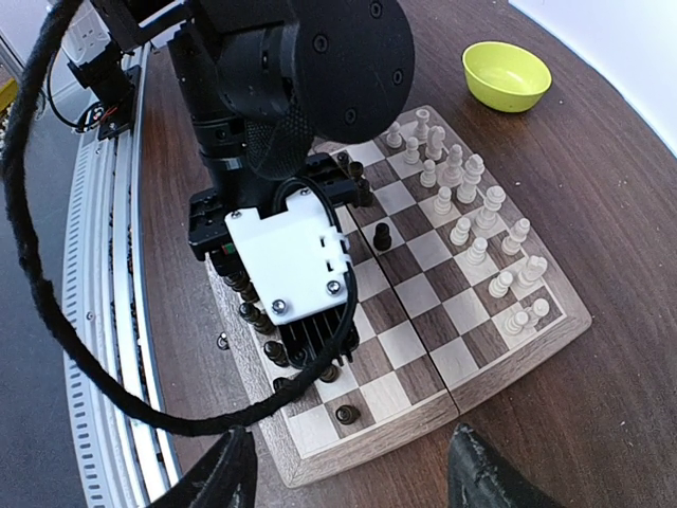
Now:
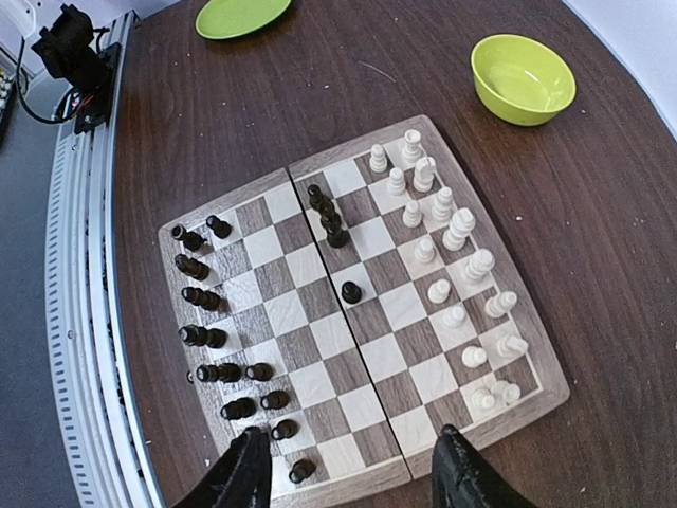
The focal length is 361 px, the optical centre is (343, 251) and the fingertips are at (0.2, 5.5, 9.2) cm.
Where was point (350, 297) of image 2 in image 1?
[381, 243]
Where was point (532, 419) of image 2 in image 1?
[563, 344]
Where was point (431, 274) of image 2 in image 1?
[450, 222]
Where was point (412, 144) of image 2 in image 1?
[422, 121]
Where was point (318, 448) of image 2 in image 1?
[361, 390]
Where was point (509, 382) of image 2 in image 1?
[535, 310]
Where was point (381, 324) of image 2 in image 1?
[411, 266]
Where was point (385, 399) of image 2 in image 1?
[423, 333]
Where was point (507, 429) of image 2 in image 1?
[541, 354]
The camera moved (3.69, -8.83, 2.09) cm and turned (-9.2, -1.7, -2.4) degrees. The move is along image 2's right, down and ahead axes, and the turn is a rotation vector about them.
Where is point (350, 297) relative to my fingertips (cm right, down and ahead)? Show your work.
Same point in image 1: (381, 243)
Lens distortion: small
With the camera's turn undone = (381, 243) rotated by (9.2, 1.7, 2.4) degrees = (394, 186)
Parallax in y = 186 - 297 = -111 px
Pixels from centre = 186 - 251 = -65 px
Depth = (focal length * move down - pixels from centre * move ahead) / parallax = (361 * (-8.83) - (-65) * 2.09) / (-111) = (-3187.63 - (-135.85)) / (-111) = -3051.78 / (-111) = 27.5 cm
Right of the camera = (x - centre x) * depth / focal length = (350 - 343) * 27.5 / 361 = 0.5 cm
Down from the camera = (y - centre y) * depth / focal length = (297 - 251) * 27.5 / 361 = 3.5 cm
From the fingertips = (right, down, depth) - fingertips = (0.5, 3.5, 27.5) - (0.2, 5.5, 9.2) = (0.3, -2.0, 18.3) cm
Between the fingers? no
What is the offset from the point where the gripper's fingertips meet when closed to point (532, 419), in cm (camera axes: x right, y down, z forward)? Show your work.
Same point in image 1: (563, 344)
Lens distortion: too large to triangulate
Estimated depth: about 23.4 cm
Right of the camera: about 14.8 cm
Down from the camera: about 13.1 cm
From the fingertips = (right, down, depth) - fingertips = (14.8, 13.1, 23.4) - (0.2, 5.5, 9.2) = (14.6, 7.6, 14.2) cm
Between the fingers? no
